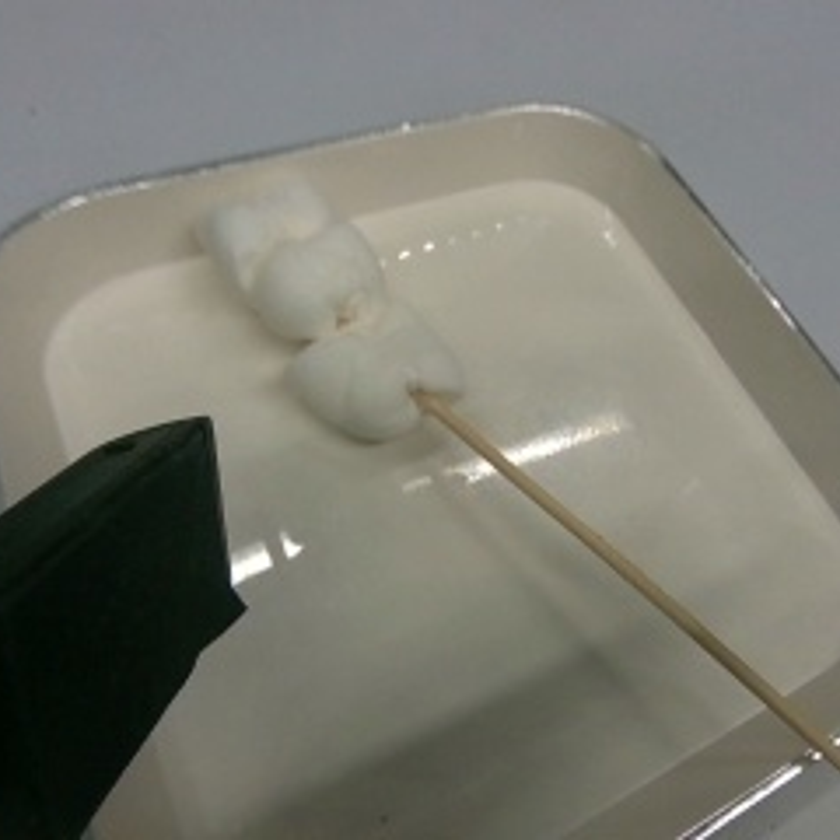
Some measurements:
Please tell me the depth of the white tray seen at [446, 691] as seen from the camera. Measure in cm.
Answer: approximately 13.1 cm
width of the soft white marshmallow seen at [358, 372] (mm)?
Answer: approximately 27 mm
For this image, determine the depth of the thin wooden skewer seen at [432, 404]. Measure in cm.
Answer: approximately 14.6 cm
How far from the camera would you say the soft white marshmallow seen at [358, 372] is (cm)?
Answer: approximately 14.5 cm
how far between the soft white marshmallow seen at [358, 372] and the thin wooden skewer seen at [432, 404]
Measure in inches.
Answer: approximately 0.6 in
